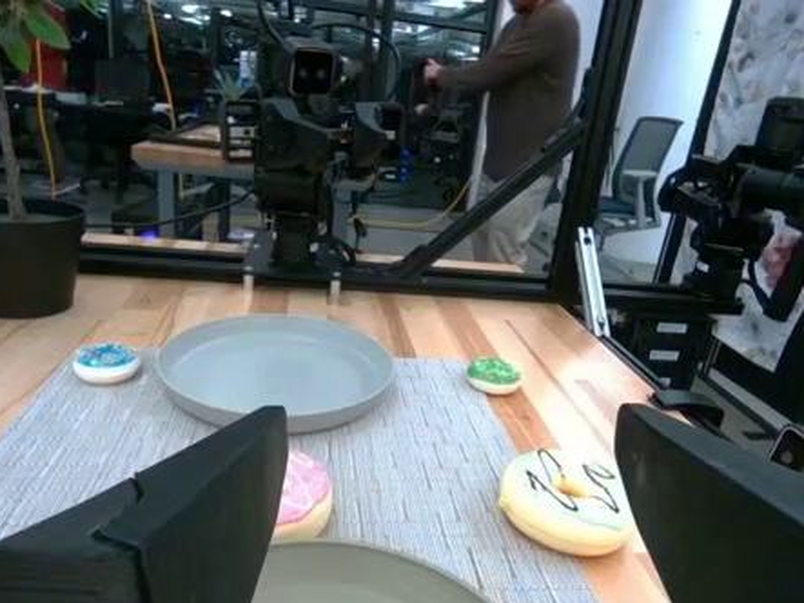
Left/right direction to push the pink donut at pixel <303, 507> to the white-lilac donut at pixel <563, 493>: right.
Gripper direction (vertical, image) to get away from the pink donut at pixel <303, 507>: up.
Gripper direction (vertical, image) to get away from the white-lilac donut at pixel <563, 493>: up.
